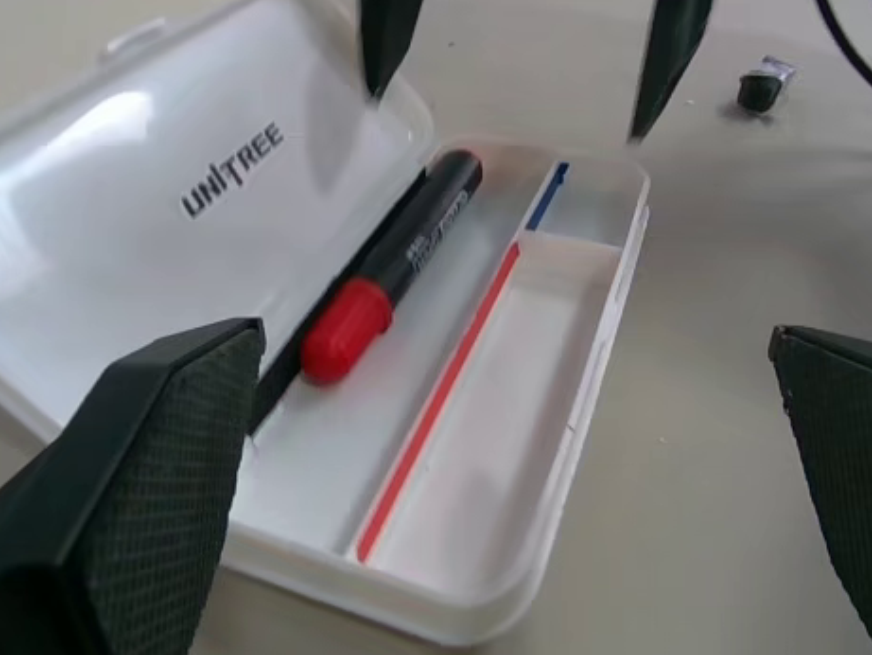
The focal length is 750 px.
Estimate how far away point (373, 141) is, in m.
0.291
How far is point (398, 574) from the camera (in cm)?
18.8
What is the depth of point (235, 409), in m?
0.091
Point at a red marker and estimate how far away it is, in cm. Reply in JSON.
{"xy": [360, 315], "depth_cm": 23.6}
